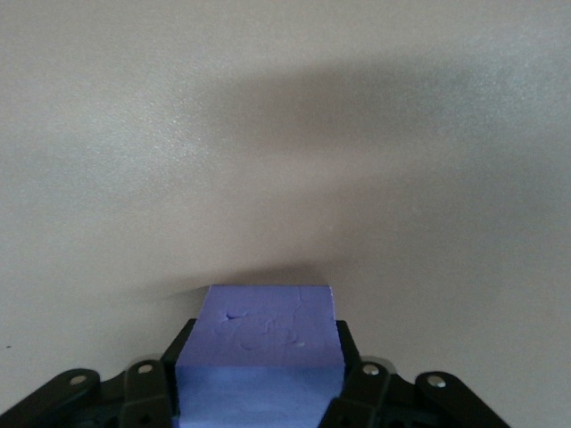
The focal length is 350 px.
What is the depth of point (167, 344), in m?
0.180
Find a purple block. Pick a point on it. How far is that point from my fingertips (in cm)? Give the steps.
Where the fingertips would meet: pixel (266, 348), depth ≈ 16.4 cm
Purple block: pixel (260, 363), depth ≈ 11.7 cm
Forward = object depth − fingertip depth = 11.7 − 16.4 = -4.7 cm
Right of the fingertips ≈ 0.1 cm
Down from the fingertips ≈ -1.3 cm
Distance = √(forward² + right² + down²) = √((-4.7)² + 0.1² + (-1.3)²) = 4.9 cm
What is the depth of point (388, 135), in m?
0.153
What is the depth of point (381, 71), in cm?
14.6
